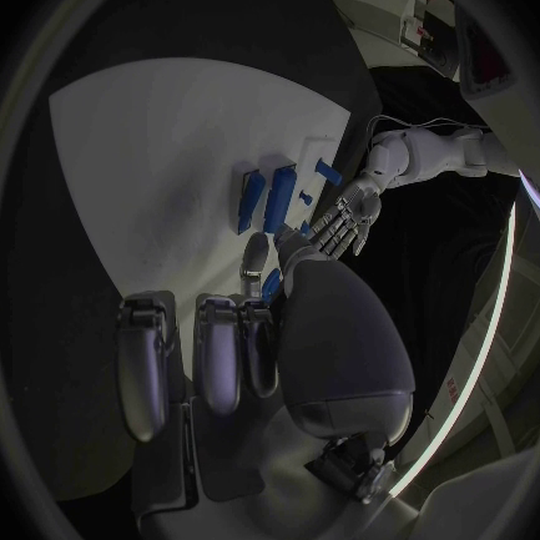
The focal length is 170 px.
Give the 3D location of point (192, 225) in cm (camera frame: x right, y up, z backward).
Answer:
(-6.5, 3.1, -13.2)

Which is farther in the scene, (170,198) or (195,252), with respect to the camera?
(195,252)

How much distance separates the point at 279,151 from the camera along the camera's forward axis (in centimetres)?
17.2

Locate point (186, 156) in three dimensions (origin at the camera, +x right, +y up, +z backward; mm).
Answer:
(-56, 61, -96)

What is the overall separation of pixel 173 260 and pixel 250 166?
0.322 ft

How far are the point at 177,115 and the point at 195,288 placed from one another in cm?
14.1

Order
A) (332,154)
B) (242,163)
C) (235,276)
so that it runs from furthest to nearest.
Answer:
(332,154)
(235,276)
(242,163)

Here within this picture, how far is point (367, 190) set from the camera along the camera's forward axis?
325 mm

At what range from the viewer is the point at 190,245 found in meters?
0.141

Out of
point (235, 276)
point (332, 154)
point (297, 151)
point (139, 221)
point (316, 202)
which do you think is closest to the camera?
point (139, 221)

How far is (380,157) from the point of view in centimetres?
31.4

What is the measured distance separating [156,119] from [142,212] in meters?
0.047

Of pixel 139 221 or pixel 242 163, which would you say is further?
pixel 242 163

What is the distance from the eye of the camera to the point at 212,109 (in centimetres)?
9.1

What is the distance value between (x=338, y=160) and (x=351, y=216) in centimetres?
13.5

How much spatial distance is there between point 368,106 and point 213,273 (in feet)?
1.682

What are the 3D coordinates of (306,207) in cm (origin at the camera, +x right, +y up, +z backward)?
(7.4, 10.4, -33.3)

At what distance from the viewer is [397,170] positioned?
31.5 centimetres

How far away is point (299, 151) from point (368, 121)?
0.426 metres

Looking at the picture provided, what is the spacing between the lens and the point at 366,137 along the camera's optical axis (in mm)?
484

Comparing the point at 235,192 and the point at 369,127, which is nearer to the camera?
the point at 235,192

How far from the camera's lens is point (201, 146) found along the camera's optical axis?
0.100m

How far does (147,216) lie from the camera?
0.306 ft
